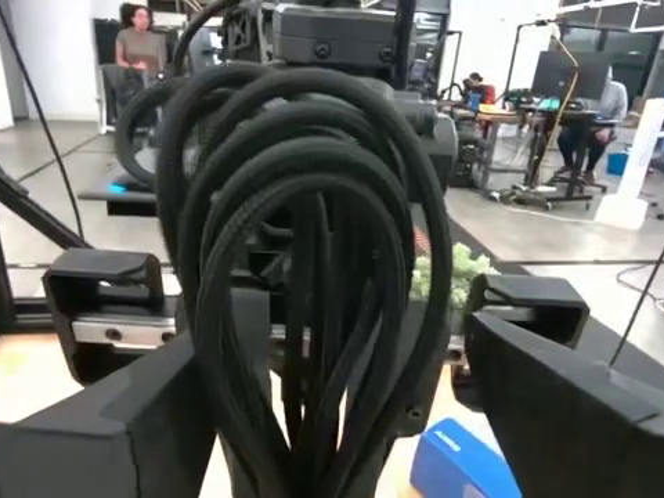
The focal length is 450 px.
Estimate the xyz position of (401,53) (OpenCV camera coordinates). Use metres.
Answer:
(0.029, -0.083, 0.191)

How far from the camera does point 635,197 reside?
459.1 centimetres

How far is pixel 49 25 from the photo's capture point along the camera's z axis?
15.937 ft

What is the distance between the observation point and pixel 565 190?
510.5 centimetres

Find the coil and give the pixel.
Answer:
(305, 249)

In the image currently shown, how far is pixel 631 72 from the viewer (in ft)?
16.922

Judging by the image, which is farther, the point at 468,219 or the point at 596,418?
the point at 468,219

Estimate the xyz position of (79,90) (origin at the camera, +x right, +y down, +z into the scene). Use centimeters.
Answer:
(-296.2, -185.7, 510.7)

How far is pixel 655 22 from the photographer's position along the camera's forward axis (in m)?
4.965

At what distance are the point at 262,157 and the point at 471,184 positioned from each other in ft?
19.260

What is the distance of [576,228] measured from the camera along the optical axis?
441.8 centimetres

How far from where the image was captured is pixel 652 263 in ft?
12.182

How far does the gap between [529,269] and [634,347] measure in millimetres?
1008

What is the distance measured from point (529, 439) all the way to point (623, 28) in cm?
633.6

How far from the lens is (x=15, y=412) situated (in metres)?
0.479

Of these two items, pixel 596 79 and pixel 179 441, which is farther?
pixel 596 79

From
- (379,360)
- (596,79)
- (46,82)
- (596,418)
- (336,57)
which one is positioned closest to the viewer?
(596,418)

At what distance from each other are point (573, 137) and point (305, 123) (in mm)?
5381
